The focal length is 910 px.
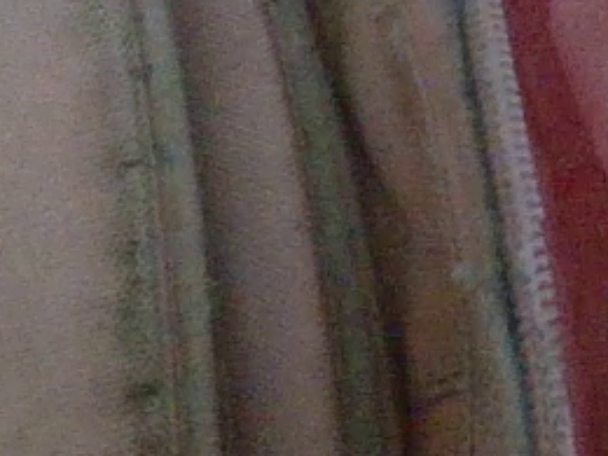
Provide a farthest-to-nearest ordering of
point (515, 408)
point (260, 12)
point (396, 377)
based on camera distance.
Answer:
point (260, 12) → point (396, 377) → point (515, 408)

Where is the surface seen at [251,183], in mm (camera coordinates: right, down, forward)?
(-7, -6, 122)

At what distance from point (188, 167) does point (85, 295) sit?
0.021 m

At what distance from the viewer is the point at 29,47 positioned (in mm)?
129

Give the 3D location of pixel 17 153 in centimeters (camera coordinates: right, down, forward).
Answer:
(-3.8, -1.0, 12.5)

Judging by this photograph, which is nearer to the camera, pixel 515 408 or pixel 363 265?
pixel 515 408

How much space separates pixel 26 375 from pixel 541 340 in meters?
0.064

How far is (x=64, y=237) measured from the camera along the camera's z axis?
0.121 meters

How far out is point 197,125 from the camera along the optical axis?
12.5cm

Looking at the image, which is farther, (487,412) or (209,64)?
(209,64)

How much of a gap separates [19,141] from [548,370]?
0.076m

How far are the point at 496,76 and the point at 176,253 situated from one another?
4.8 cm

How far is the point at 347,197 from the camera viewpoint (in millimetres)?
118

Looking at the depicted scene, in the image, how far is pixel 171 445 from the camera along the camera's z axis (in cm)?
11.2

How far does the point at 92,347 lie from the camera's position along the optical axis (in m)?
0.116

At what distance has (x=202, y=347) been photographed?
11.6 centimetres

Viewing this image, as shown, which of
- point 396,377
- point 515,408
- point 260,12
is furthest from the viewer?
point 260,12

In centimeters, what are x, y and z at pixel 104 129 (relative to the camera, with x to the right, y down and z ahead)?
(-2.6, -1.3, 12.4)

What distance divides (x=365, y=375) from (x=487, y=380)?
0.022m

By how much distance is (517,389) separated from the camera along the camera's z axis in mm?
90

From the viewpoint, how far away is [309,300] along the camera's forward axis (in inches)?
4.46
